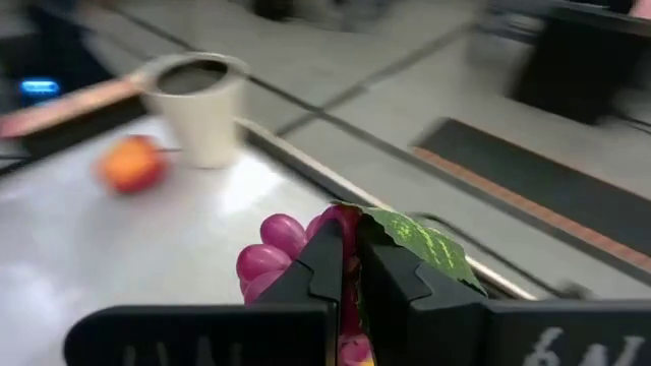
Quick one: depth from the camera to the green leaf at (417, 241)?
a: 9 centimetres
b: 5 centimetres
a

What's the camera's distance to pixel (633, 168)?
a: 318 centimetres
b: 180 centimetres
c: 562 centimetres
b

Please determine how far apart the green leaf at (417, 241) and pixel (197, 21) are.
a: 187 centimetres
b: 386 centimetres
b

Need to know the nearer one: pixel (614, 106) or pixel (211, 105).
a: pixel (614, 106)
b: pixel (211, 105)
b

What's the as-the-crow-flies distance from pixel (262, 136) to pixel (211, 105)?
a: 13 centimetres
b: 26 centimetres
a

